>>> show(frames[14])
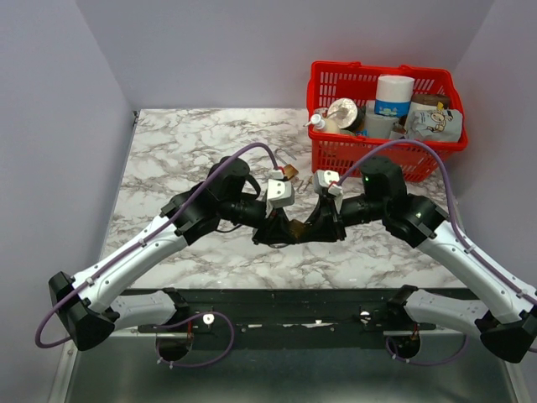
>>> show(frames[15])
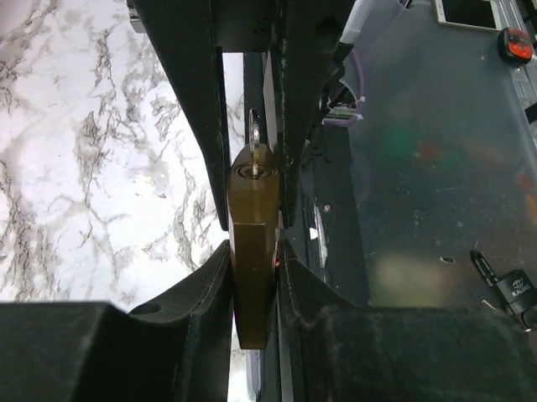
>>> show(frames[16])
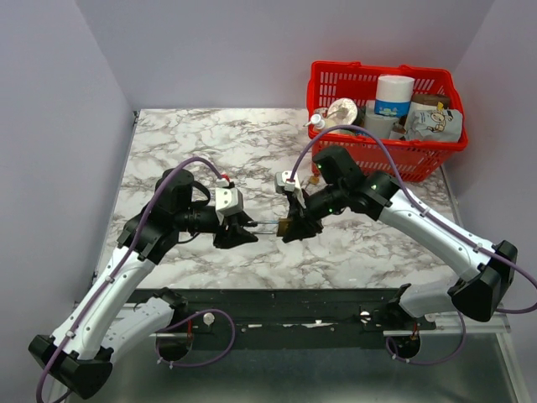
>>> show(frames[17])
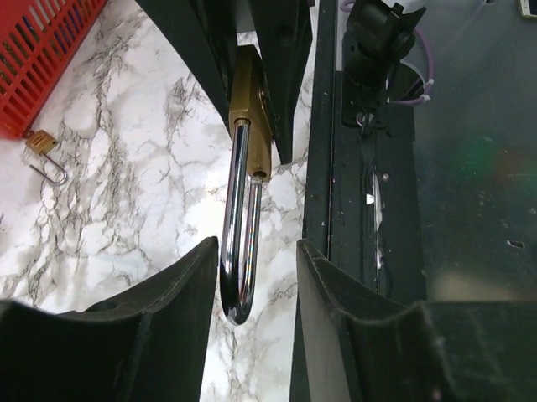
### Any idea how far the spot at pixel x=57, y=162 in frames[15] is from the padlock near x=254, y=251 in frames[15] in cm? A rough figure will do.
41 centimetres

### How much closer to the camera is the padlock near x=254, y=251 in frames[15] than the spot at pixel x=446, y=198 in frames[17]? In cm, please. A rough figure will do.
37 centimetres

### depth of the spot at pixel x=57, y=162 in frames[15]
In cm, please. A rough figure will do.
41 centimetres

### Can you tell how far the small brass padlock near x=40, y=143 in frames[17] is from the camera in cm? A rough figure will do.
43 centimetres

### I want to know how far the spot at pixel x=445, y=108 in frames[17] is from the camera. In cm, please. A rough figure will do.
53 centimetres

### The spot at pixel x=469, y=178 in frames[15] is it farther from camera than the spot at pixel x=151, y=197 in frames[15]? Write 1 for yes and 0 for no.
1

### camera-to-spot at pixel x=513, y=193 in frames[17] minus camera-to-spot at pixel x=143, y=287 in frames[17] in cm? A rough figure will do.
39 centimetres

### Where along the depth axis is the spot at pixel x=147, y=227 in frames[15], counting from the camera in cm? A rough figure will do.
40 centimetres

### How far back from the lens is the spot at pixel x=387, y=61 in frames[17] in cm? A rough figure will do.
46 centimetres

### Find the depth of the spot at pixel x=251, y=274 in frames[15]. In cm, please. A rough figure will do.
10 centimetres

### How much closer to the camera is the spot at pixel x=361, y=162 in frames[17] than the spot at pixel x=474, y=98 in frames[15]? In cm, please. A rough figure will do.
13 centimetres

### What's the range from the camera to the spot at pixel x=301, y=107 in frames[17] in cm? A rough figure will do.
51 centimetres

